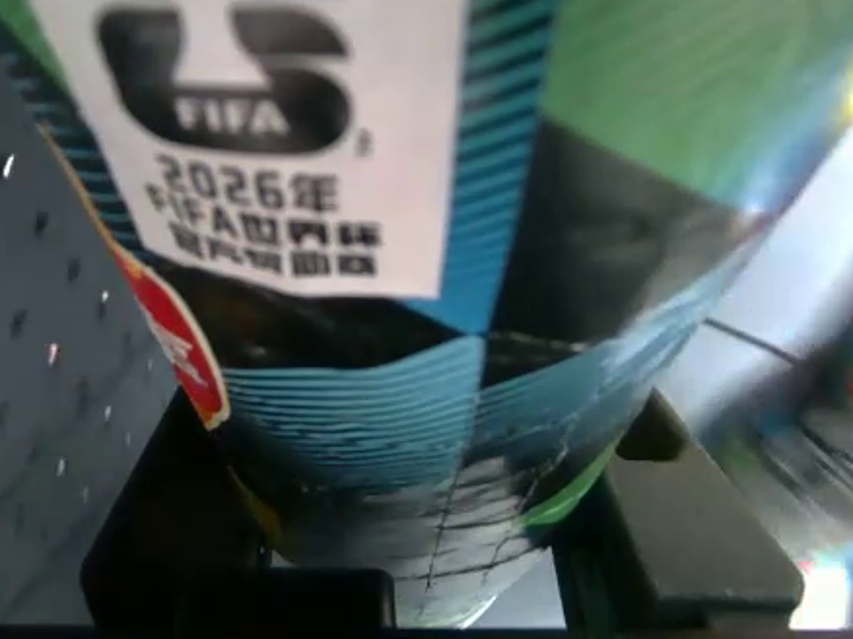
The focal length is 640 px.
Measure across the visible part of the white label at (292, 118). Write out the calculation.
Physical size ~ 2.4 cm
Edge pixels: (86, 118), (455, 118)
Size in the image = 455 - 86 = 369 px
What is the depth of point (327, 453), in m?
0.063
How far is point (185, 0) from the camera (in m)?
0.034
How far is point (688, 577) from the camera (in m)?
0.069
